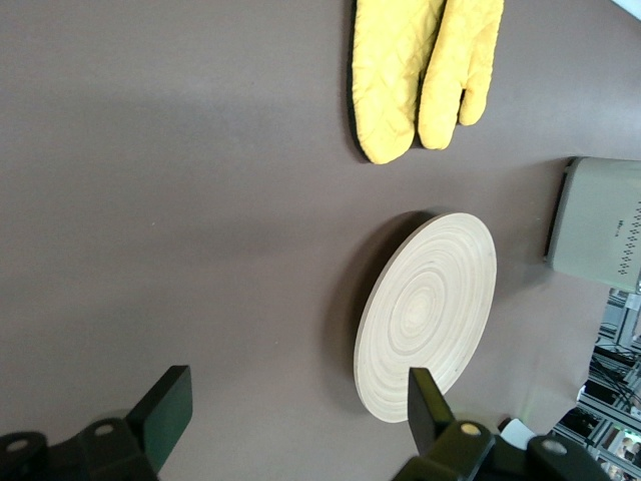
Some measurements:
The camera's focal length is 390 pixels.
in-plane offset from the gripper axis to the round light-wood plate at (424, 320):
right 15.5 centimetres; down 8.1 centimetres
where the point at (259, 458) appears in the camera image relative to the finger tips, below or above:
below
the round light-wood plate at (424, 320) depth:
56.0 centimetres
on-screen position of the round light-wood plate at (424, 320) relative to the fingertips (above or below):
above
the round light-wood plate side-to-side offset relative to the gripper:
right 15.5 centimetres
